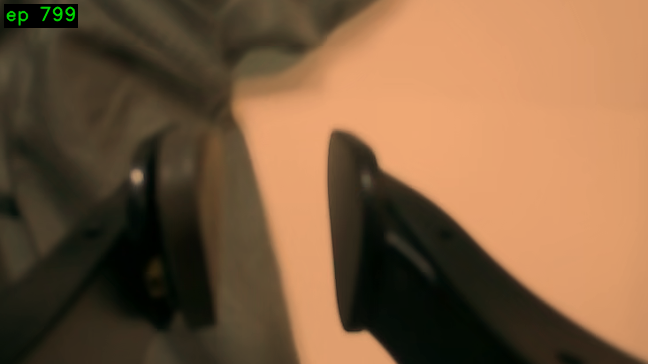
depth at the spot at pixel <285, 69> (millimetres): 225
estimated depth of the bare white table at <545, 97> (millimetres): 266
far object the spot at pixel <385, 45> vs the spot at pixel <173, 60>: spot at pixel <385, 45>
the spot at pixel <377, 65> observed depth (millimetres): 239
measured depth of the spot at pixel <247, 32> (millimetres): 220
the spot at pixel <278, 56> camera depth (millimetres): 225
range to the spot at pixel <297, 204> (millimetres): 217
